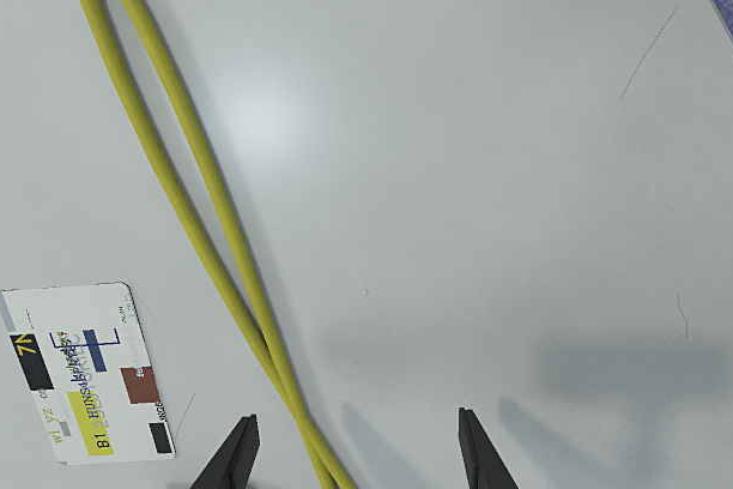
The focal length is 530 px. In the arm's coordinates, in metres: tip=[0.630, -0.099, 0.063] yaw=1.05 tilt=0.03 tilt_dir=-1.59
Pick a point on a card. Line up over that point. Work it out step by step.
Card: at (89, 372)
Spot straight below the gripper: (367, 341)
Offset right in the image ≈ -0.118 m
Offset up in the image ≈ -0.012 m
Image right, in the arm's axes = (cos(yaw), sin(yaw)) = (cos(1.05), sin(1.05)) = (0.498, 0.867)
Image up, in the arm's axes = (-sin(yaw), cos(yaw)) = (-0.867, 0.498)
Move = offset right × image right + offset up × image up = -0.118 × (0.498, 0.867) + (-0.012) × (-0.867, 0.498) = (-0.048, -0.108) m
New position = tip + move = (0.630, -0.099) + (-0.048, -0.108) = (0.582, -0.207) m
Distance to move = √((-0.048)² + (-0.108)²) = 0.118 m
Already lined up (within 0.02 m)? 0.118 ≥ 0.02, so no
